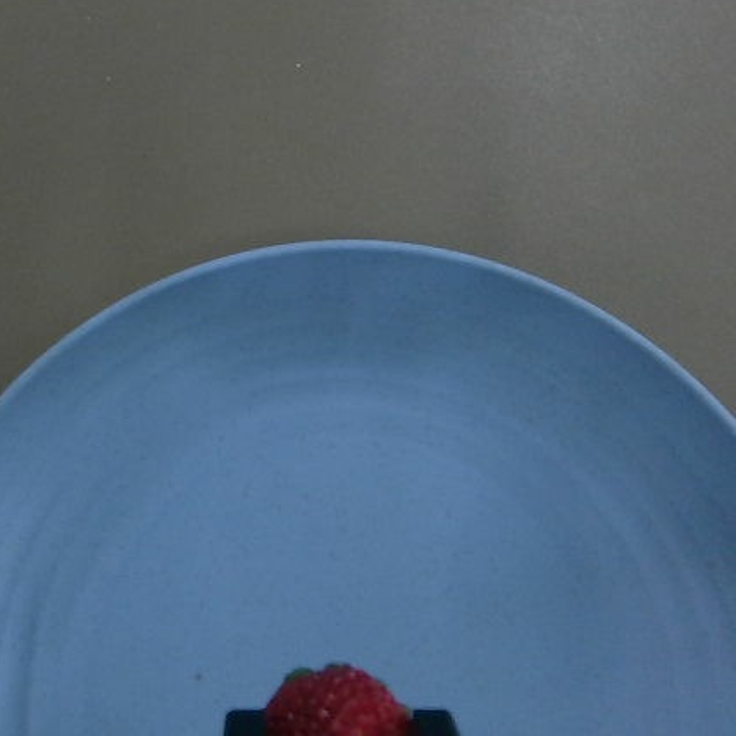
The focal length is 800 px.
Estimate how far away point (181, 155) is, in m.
0.245
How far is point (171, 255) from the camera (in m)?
0.237
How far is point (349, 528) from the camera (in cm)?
21.1
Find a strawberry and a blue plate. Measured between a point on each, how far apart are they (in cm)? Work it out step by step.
Strawberry: pixel (338, 700), depth: about 13.0 cm
Blue plate: pixel (392, 459), depth: about 21.4 cm
Gap across the image: about 3.3 cm
Depth gap = 21.4 - 13.0 = 8.4 cm
Total distance = sqrt(gap across the image^2 + depth gap^2) = sqrt(3.3^2 + 8.4^2) = 9.0 cm
